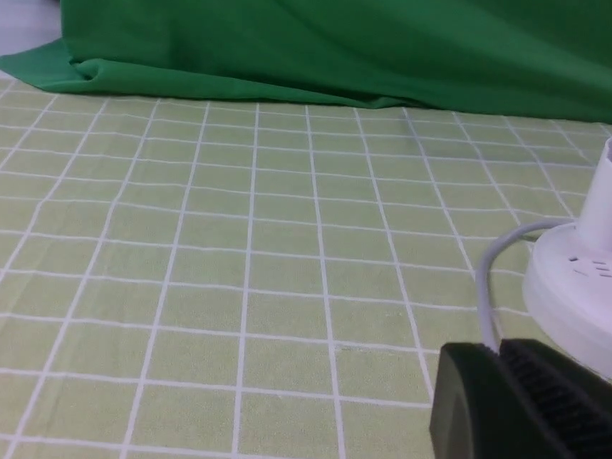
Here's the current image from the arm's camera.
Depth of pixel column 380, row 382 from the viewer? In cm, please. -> 33.0 cm.
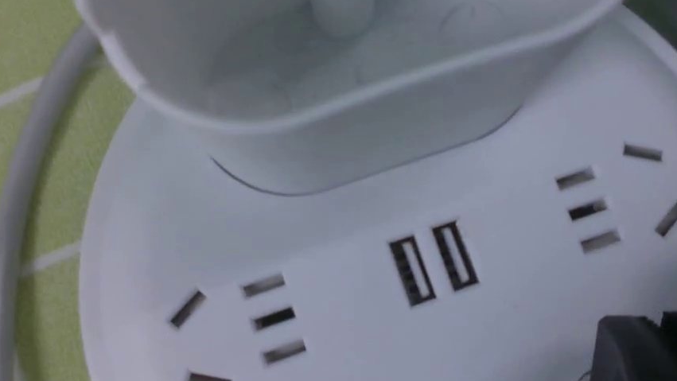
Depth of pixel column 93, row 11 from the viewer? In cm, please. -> 8.4 cm.
